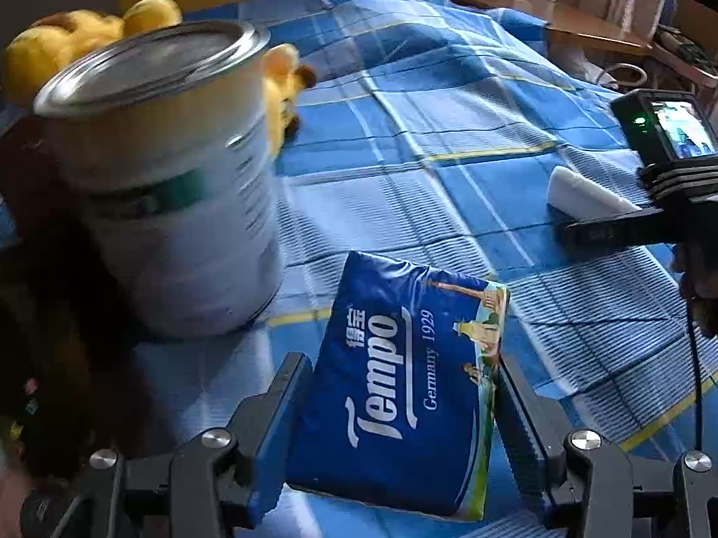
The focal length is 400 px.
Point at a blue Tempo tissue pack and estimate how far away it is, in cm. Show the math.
Pixel: (403, 387)
Edges: (313, 368), (490, 403)
Size in pixels = √((490 − 313)² + (403 − 368)²) = 180 px
Actual size ≈ 5.2 cm
Depth = focal length × actual size ÷ size in pixels = 400 × 5.2 ÷ 180 = 11.6 cm
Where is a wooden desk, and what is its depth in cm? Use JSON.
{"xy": [573, 21], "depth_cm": 97.0}
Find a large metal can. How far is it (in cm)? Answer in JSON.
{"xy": [169, 184], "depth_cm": 15.5}
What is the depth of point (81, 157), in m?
0.131
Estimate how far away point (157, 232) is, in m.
0.167
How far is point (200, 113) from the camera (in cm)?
14.7
